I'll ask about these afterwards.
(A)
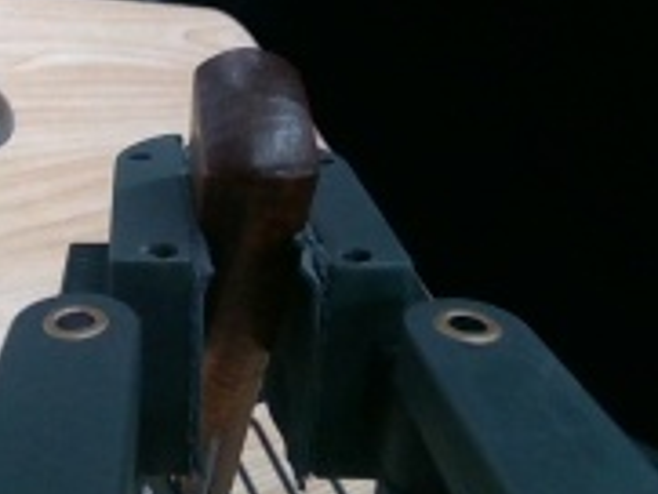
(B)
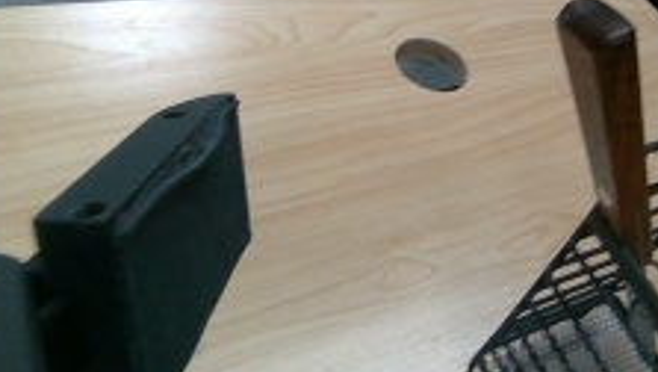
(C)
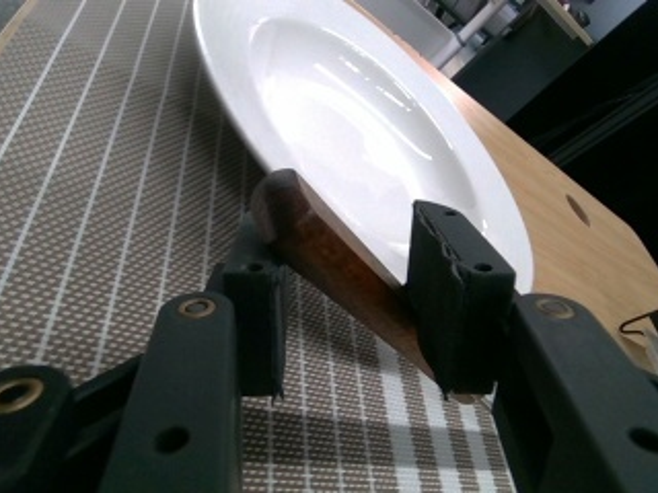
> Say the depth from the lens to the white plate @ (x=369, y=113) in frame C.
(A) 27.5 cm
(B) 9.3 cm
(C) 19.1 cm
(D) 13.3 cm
A
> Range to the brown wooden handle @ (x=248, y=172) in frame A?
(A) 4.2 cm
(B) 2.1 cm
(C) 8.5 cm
C
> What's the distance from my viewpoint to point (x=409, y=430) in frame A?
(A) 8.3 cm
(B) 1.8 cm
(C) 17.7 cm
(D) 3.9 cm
A
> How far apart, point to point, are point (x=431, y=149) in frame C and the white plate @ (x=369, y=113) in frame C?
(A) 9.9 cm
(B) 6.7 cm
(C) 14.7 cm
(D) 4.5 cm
D
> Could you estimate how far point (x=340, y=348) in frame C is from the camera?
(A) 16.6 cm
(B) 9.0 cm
A
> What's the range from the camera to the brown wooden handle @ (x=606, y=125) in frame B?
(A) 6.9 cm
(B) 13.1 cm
B
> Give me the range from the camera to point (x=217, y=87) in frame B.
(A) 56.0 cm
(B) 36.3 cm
B
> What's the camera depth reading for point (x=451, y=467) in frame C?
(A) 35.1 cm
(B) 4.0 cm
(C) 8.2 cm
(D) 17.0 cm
D
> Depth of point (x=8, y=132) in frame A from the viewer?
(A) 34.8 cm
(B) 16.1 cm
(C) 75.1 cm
A
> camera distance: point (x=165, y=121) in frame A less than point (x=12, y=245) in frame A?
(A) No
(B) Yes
A
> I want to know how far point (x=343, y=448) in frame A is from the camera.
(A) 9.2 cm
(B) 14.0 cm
A
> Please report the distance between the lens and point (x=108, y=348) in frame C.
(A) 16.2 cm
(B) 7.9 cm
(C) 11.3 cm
C
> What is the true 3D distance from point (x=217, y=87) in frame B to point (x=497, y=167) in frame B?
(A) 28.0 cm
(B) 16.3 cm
B
